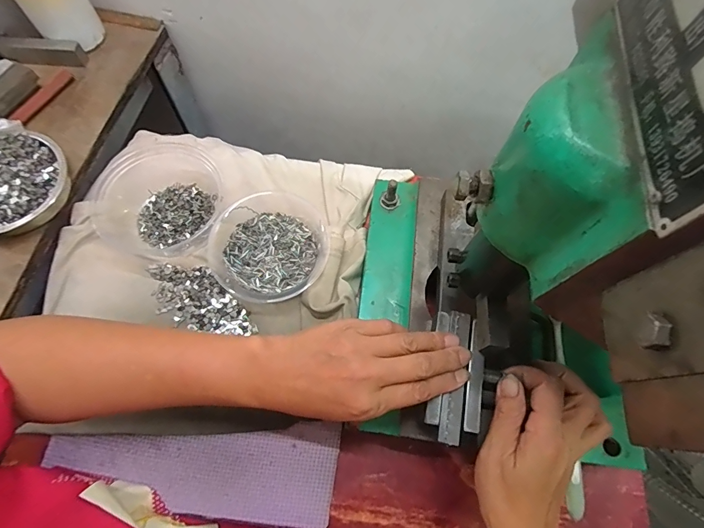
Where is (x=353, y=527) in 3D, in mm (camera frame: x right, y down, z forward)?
(2, 243, 350)

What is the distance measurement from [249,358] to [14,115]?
448mm

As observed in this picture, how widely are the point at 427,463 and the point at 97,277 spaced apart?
0.405m

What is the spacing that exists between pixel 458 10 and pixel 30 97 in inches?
20.46

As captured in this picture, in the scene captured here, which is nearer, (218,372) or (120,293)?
(218,372)

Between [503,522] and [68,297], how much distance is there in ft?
1.549

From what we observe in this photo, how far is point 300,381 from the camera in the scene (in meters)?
0.273

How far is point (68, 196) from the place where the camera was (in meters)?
0.425

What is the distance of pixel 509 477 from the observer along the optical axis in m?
0.258

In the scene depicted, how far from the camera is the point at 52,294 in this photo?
1.413ft

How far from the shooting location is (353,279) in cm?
41.0

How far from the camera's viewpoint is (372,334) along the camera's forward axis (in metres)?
0.279

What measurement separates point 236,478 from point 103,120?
444 millimetres

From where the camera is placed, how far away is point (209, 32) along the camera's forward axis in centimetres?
53.8

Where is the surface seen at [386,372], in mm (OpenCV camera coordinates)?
(24, 74, 261)

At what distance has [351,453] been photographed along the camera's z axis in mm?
372

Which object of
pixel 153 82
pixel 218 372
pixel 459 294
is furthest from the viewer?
pixel 153 82

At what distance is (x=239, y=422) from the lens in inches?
14.61

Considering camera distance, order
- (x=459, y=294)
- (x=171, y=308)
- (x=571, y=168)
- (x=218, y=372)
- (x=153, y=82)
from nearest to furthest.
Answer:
(x=571, y=168)
(x=218, y=372)
(x=459, y=294)
(x=171, y=308)
(x=153, y=82)

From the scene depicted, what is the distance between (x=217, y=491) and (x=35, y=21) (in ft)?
1.902

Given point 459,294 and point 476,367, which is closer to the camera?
point 476,367

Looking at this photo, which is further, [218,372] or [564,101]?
[218,372]

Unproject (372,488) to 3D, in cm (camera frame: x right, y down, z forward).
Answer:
(1.9, 21.3, 36.2)
